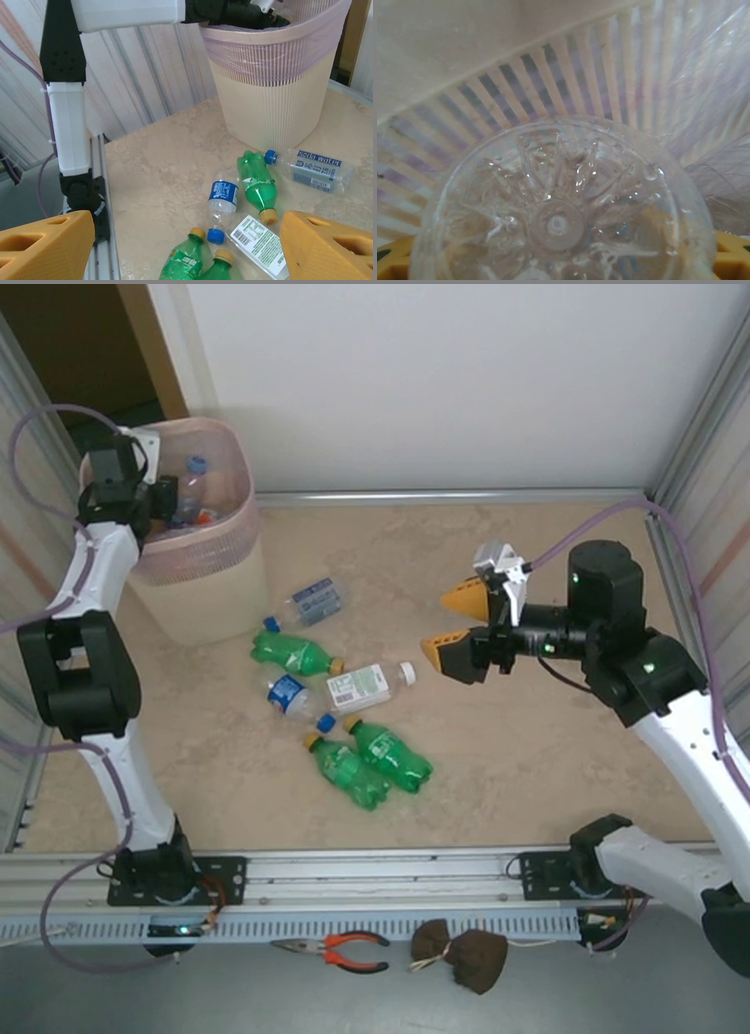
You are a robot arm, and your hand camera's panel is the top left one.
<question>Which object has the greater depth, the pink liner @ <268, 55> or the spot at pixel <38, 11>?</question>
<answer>the spot at pixel <38, 11></answer>
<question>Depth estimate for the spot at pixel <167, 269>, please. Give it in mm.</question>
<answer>~372 mm</answer>
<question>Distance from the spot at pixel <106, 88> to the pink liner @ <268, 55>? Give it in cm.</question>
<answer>~53.7 cm</answer>
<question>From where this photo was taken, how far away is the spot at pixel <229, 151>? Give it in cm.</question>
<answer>~60.0 cm</answer>
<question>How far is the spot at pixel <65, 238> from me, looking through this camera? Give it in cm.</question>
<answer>~7.5 cm</answer>
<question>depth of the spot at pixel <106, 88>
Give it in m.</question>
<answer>~0.742 m</answer>
